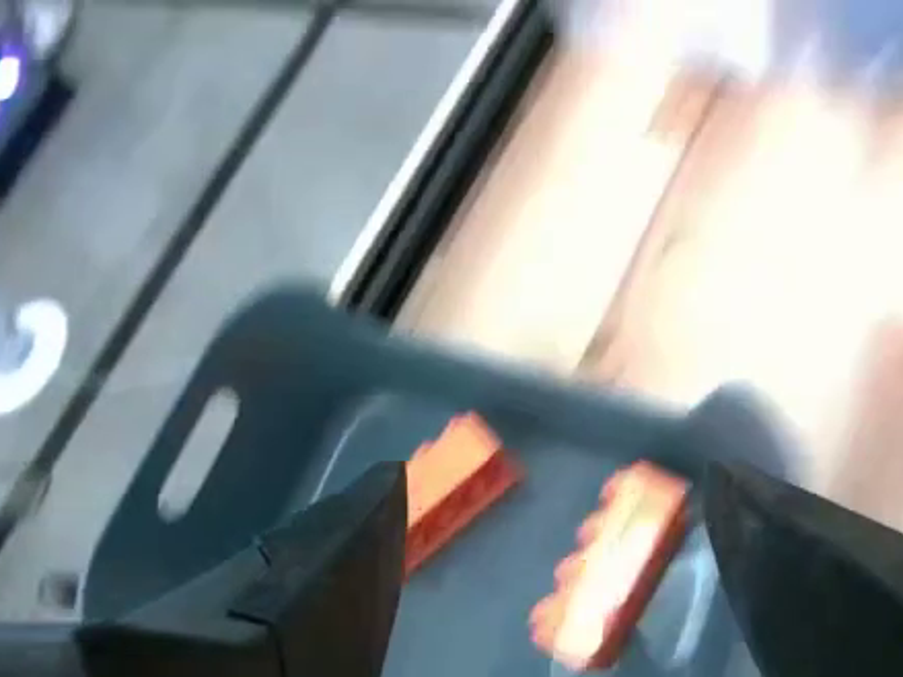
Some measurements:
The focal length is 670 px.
* **the orange block at <632, 533> - width:** 2.8 centimeters
* **the orange block at <632, 533> max extent:** 6.9 centimeters
* **sensor-to-orange block at <632, 533> distance:** 21.4 centimeters
